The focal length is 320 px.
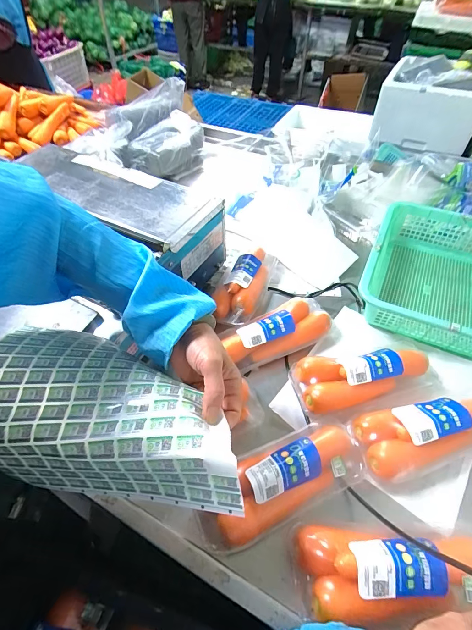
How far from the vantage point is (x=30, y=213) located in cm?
32.2

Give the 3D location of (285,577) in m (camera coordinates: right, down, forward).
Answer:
(0.060, 0.318, 0.387)

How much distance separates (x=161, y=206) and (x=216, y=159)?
0.546 metres

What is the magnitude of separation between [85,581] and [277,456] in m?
0.354

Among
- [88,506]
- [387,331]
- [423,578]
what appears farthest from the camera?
[387,331]

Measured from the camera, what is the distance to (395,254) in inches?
30.82

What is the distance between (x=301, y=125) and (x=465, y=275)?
167.7 centimetres

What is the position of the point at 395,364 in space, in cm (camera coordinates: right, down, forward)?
(26.1, 8.1, 52.2)

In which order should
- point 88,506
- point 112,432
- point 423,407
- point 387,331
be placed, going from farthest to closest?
point 387,331, point 88,506, point 423,407, point 112,432

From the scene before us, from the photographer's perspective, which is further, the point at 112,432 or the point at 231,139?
the point at 231,139

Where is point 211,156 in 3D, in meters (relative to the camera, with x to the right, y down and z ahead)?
(-0.081, -0.522, 1.053)

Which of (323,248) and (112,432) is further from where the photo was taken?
(323,248)

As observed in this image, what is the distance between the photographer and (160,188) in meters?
0.651

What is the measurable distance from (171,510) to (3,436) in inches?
9.27

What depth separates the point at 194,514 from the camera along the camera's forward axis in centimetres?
43.5

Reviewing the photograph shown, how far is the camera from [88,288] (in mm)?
407

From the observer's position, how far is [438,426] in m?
0.447

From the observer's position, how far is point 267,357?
1.896 feet

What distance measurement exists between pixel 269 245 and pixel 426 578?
2.164 feet

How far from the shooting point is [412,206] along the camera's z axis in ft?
2.478

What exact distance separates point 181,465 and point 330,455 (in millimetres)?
236

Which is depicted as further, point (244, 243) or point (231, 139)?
point (231, 139)

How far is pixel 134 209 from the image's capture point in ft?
1.985
